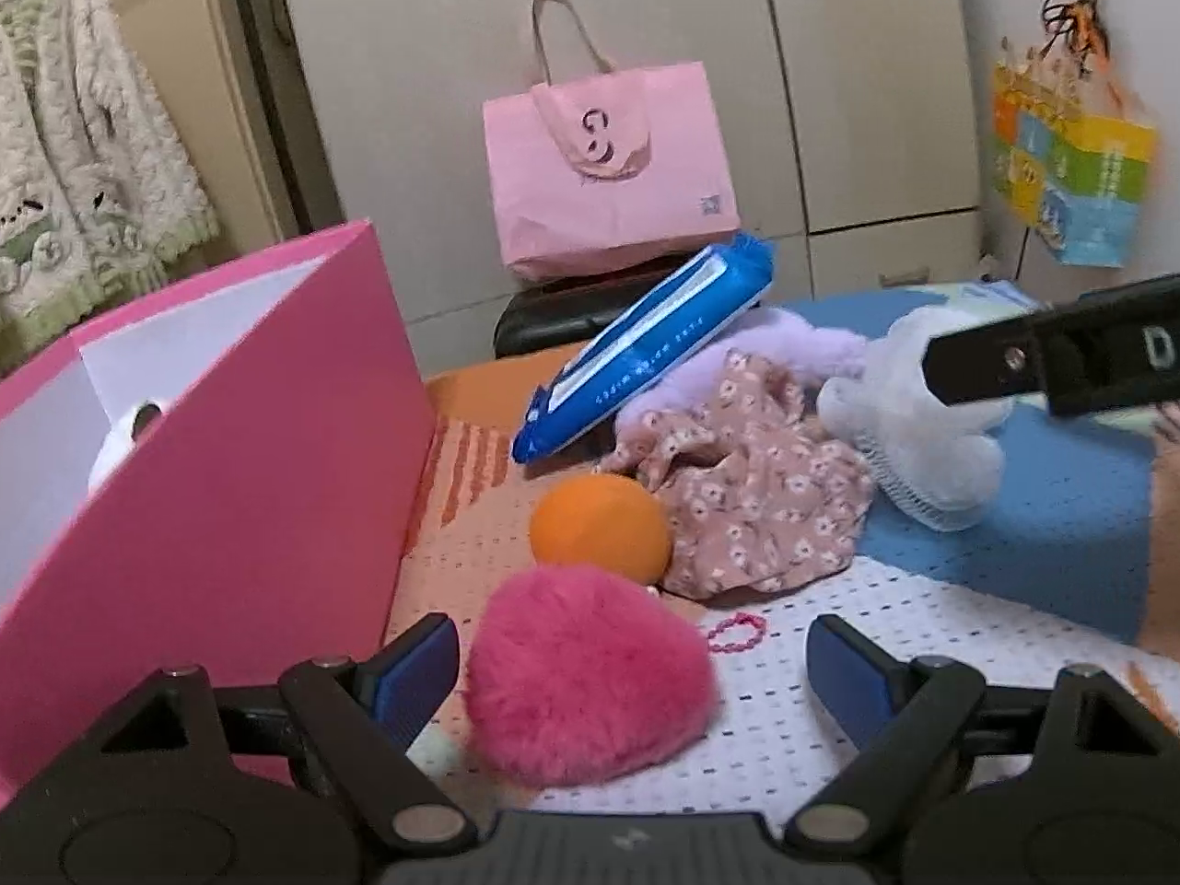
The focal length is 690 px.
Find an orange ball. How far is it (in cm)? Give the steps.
Location: (601, 532)
Edges: (533, 509), (672, 539)
Size in pixels = sqrt((672 - 533)**2 + (539 - 509)**2) = 142 px
True size ~ 4.3 cm
Distance from the camera = focal length * true size / size in pixels = 690 * 4.3 / 142 = 20.9 cm
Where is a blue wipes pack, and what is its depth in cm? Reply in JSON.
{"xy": [647, 348], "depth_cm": 26.2}
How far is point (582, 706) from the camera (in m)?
0.14
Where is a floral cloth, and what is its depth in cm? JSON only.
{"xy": [748, 486], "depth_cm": 20.3}
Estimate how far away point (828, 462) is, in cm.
20.9
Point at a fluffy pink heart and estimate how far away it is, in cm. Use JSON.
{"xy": [587, 680], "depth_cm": 14.8}
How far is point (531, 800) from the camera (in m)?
0.16
